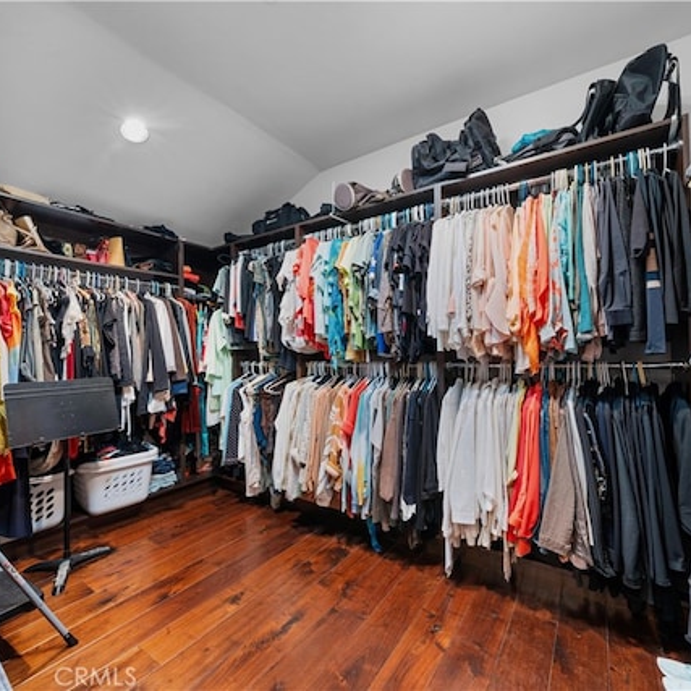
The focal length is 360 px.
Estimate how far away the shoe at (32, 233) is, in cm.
221.5
